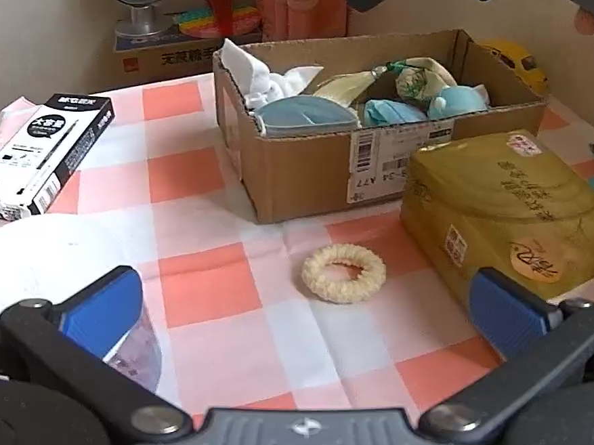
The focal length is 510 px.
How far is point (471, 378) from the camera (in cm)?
23.5
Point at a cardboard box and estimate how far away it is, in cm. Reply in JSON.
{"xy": [19, 183], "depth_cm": 33.2}
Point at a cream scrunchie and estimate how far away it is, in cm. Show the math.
Location: (366, 284)
Endpoints: (302, 273), (385, 273)
Apparent size = 385 - 302 = 83 px
Actual size: about 4.8 cm
Distance from the camera = focal length * actual size / apparent size = 510 * 4.8 / 83 = 29.5 cm
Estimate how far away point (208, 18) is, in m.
1.143
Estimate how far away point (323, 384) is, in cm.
23.6
